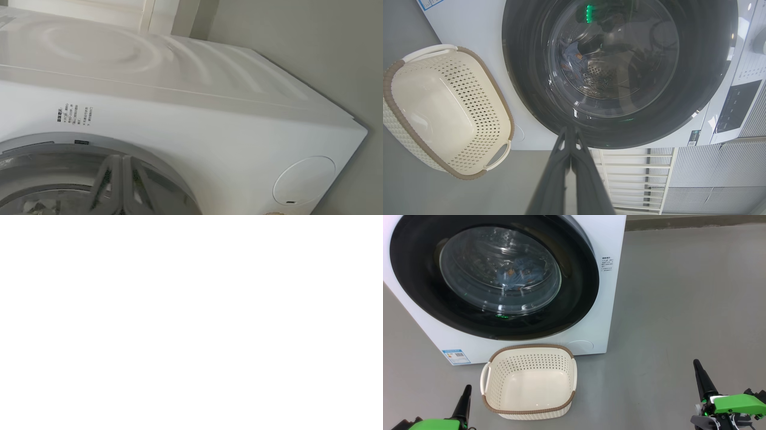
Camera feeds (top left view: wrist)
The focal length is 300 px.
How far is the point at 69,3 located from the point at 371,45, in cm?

roughly 90.9 centimetres

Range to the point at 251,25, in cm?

roughly 88.6 centimetres

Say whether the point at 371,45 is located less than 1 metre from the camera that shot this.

yep

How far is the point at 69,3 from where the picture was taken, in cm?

roughly 102.9 centimetres

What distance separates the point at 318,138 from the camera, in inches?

roughly 19.6 inches

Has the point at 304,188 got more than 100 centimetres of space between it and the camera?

nope

